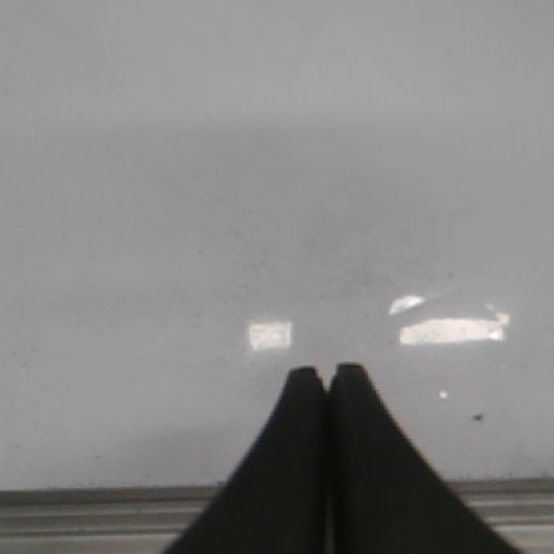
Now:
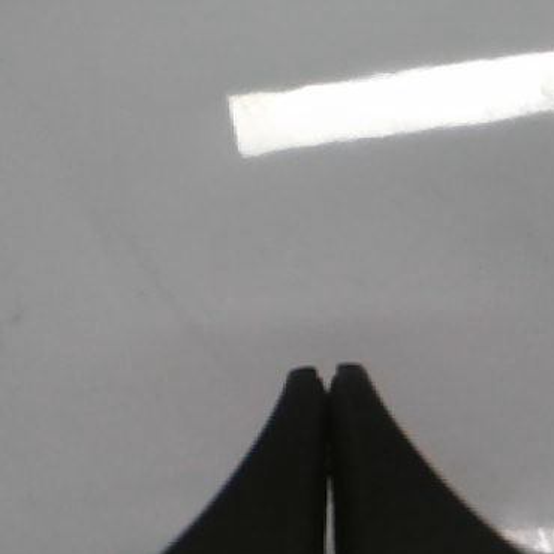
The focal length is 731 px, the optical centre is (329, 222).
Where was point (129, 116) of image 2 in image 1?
out of view
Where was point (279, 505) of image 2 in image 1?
on the gripper
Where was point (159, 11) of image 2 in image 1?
out of view
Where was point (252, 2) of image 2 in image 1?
out of view
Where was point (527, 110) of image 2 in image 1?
out of view
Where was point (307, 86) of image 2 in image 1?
out of view
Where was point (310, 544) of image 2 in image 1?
on the gripper
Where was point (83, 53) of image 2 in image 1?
out of view
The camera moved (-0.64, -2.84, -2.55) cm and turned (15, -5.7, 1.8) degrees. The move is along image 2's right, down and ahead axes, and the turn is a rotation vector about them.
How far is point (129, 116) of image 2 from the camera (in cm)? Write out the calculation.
Same point in image 1: out of view, so can't triangulate
Depth ≈ 21.7 cm
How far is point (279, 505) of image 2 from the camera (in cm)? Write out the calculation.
Same point in image 1: it moves with the camera, so can't triangulate
Depth ≈ 7.5 cm
